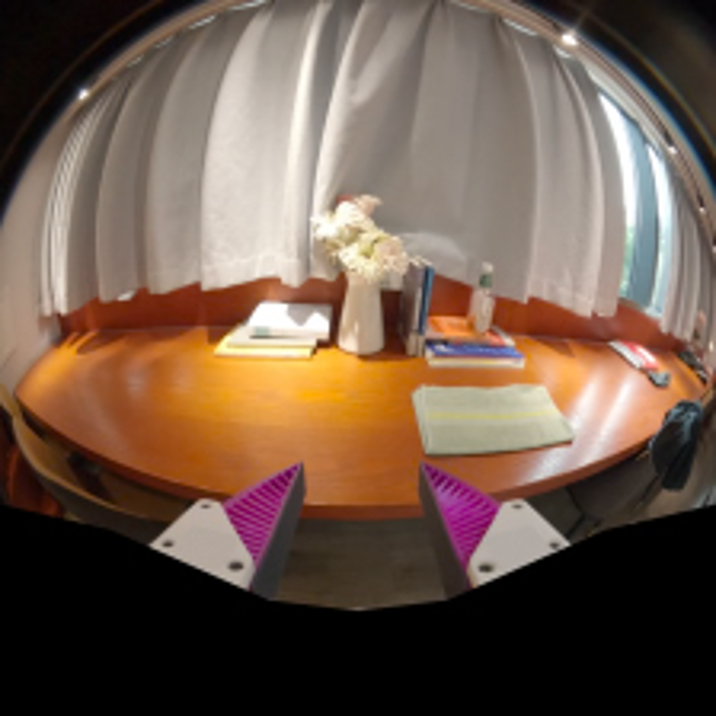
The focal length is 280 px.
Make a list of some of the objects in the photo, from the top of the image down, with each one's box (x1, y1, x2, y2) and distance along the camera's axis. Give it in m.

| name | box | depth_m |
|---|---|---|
| white flower bouquet | [310, 195, 409, 284] | 0.574 |
| clear bottle | [467, 262, 495, 332] | 0.704 |
| book | [400, 262, 428, 355] | 0.710 |
| white vase | [339, 272, 384, 355] | 0.707 |
| book | [246, 300, 332, 342] | 0.756 |
| book | [425, 316, 515, 345] | 0.777 |
| book | [227, 323, 316, 348] | 0.747 |
| book | [214, 336, 313, 358] | 0.706 |
| book | [425, 342, 524, 361] | 0.714 |
| folded green cloth | [412, 384, 575, 454] | 0.512 |

